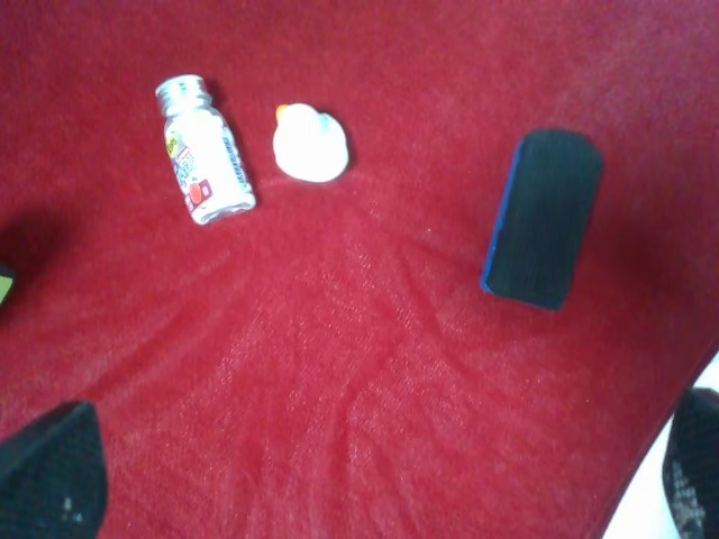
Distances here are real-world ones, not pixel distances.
**Question:** What is the Euclidean distance between the spot at (531, 271) and the spot at (548, 480)?
**Answer:** 0.137 metres

**Question:** i need the depth for the spot at (531, 271)
**Answer:** 0.451 metres

**Question:** Looking at this photo, what's the depth of the spot at (148, 259)?
**Answer:** 0.437 metres

**Question:** How far off is the spot at (542, 215) from whoever took this picture?
**Answer:** 0.455 metres

**Question:** What is the depth value of the spot at (488, 257)?
**Answer:** 0.456 metres

**Question:** Are the camera and the spot at (548, 480) more than 0.7 metres apart? Yes or no?
**Answer:** No

**Question:** For this image, is the spot at (203, 162) less than 0.64 metres away from the camera? Yes or no?
**Answer:** Yes

**Question:** Quick sanity check: the spot at (130, 274) more than 0.7 metres out from the camera? Yes or no?
**Answer:** No

